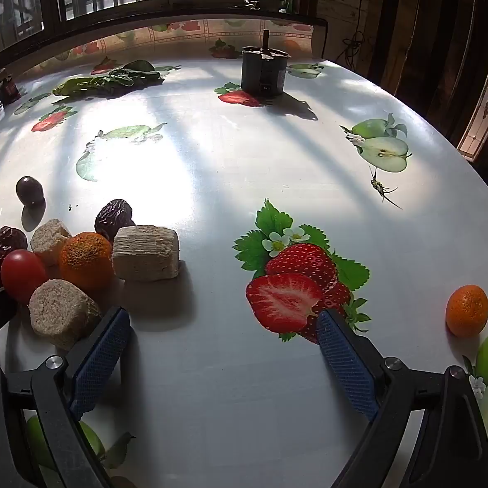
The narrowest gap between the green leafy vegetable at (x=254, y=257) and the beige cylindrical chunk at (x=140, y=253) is 32mm.
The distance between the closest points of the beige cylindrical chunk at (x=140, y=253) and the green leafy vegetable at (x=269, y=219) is 52mm.
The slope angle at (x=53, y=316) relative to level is 1°.
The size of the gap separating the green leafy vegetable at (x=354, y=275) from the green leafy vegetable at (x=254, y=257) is 37mm.
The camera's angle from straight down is 36°.
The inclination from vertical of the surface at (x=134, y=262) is 24°.
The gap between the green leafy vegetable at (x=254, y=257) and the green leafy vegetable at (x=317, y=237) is 25mm.
